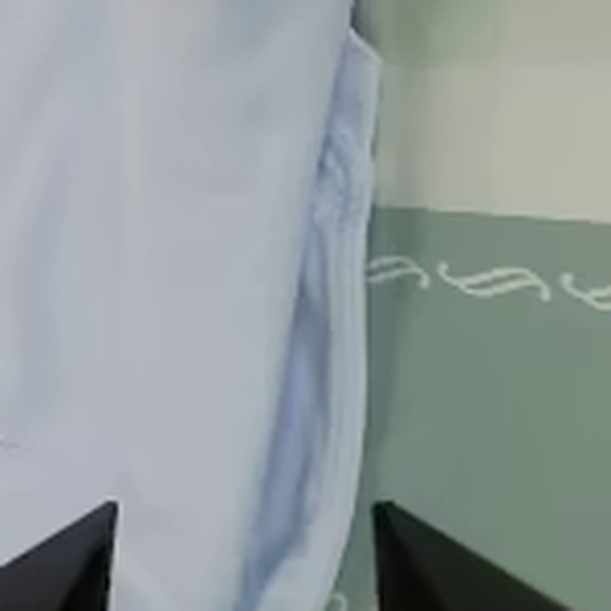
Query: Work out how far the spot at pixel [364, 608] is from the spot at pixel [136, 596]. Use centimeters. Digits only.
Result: 9.9
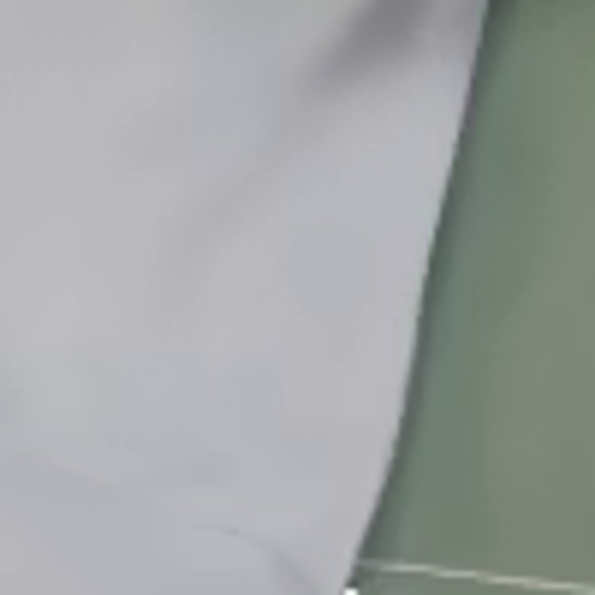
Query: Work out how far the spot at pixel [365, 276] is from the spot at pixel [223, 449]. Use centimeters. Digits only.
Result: 5.6
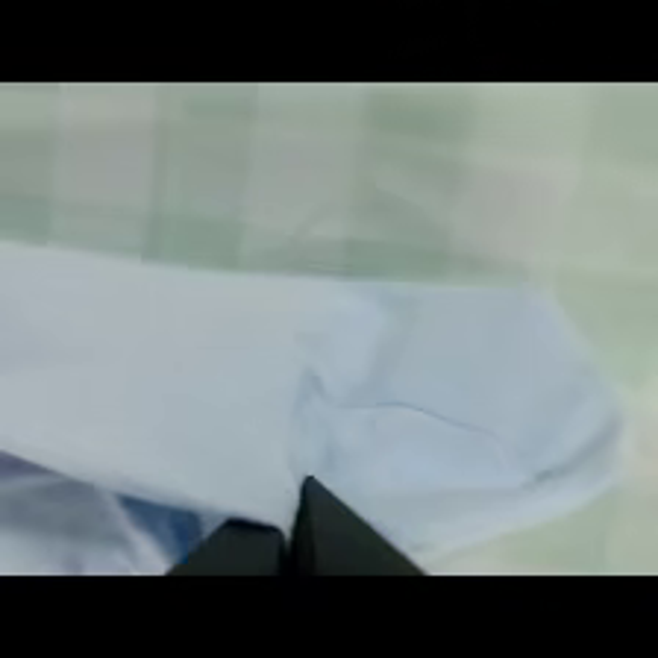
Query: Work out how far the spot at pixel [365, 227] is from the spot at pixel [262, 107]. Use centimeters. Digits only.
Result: 6.3
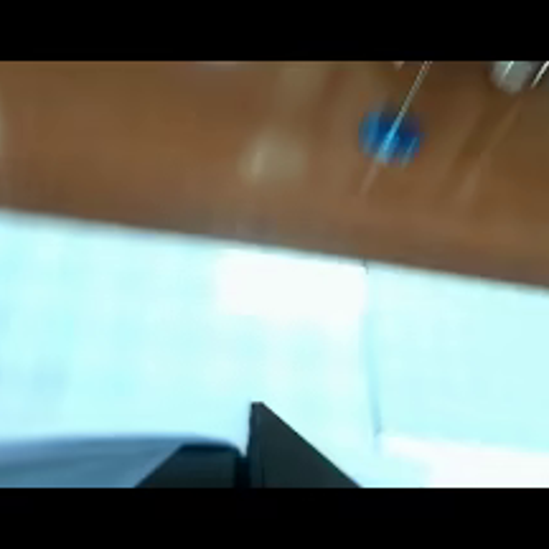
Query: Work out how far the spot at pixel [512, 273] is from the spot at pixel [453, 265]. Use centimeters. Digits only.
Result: 8.3
